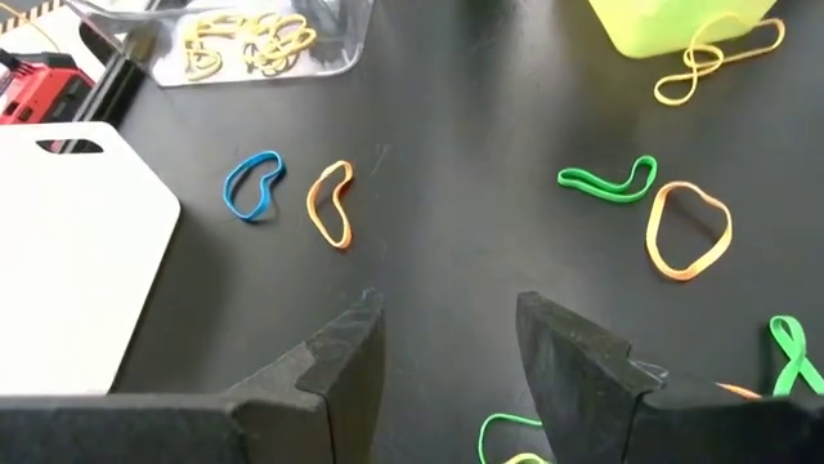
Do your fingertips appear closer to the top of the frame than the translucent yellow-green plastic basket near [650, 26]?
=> No.
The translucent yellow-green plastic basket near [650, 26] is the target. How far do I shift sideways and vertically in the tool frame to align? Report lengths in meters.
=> Shift 0.168 m right and 0.098 m up.
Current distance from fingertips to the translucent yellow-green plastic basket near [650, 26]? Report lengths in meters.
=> Looks like 0.320 m.
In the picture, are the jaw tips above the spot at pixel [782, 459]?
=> Yes.
